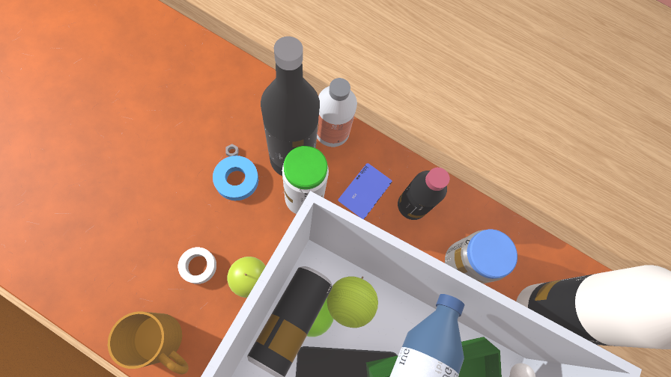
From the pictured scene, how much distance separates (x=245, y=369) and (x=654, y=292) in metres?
0.514

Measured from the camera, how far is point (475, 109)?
1586mm

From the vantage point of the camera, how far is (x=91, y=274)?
0.643 metres

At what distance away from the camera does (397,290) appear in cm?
67.0

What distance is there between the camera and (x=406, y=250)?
0.470m

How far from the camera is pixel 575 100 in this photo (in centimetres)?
163.5

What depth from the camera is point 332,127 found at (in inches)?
26.27

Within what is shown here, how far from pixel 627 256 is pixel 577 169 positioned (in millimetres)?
336

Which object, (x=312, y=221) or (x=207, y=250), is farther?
(x=207, y=250)

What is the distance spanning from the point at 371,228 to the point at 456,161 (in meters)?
1.120

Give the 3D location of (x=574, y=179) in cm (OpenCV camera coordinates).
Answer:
(85.7, -3.4, 153.3)

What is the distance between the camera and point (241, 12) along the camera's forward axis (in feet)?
5.352

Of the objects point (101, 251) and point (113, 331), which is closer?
point (113, 331)

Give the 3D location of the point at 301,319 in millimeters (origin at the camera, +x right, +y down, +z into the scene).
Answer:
(-42, 162, 531)

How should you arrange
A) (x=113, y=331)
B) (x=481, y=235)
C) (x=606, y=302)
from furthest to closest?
(x=481, y=235), (x=113, y=331), (x=606, y=302)

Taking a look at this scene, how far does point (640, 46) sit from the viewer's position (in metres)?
1.740

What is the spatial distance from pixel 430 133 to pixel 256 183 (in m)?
0.989
